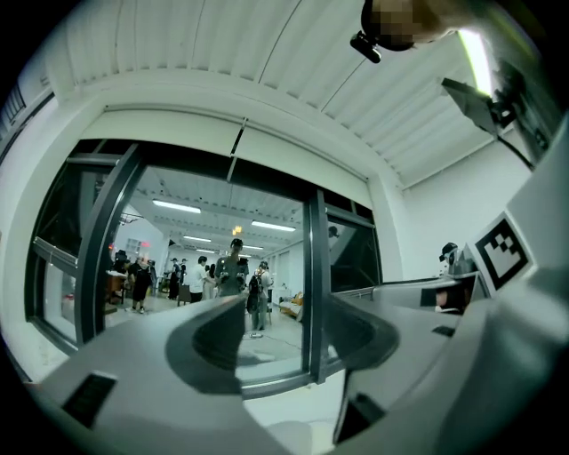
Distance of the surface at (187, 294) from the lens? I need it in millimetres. I'd estimate 3627 millimetres.
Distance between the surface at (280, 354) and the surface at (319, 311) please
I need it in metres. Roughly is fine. It comes to 1.60 metres.
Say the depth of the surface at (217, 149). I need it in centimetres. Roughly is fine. That's 85 centimetres.
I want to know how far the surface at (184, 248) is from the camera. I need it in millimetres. It's roughly 4600 millimetres from the lens.
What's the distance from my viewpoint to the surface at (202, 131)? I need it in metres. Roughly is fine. Roughly 0.84 metres.
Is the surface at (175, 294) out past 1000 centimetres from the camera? no
